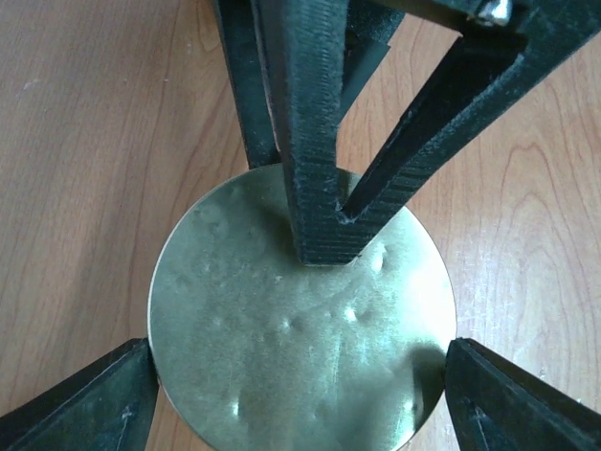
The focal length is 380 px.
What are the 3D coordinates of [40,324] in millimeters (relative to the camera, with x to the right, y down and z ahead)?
(-112, 43, 160)

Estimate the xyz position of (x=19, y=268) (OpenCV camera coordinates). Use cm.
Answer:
(-12.5, 1.9, 16.5)

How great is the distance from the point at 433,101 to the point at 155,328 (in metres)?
0.086

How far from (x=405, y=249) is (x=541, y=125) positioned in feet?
0.520

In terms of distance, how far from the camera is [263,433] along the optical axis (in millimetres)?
90

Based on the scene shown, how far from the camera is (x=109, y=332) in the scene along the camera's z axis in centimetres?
16.1

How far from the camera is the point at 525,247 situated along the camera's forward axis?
0.614 ft

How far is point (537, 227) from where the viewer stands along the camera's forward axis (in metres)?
0.190

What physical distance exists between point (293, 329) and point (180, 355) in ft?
0.095

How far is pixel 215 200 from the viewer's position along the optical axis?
0.104m

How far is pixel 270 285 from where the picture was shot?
100 mm

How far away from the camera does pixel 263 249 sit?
102 millimetres

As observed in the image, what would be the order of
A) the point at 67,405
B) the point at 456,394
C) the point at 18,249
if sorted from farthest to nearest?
the point at 18,249
the point at 456,394
the point at 67,405

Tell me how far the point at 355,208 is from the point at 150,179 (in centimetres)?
12.5

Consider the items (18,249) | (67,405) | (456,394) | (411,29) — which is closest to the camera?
(67,405)

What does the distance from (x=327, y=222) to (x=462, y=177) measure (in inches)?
5.26

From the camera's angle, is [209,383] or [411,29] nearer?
[209,383]

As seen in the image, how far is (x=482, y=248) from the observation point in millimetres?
185

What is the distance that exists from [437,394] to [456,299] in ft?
0.296

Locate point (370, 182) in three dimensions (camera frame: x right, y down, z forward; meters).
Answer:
(0.017, -0.010, 0.091)

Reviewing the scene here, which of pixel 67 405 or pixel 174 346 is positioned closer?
pixel 67 405

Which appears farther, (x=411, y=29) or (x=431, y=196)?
(x=411, y=29)

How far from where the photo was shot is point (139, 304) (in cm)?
16.5
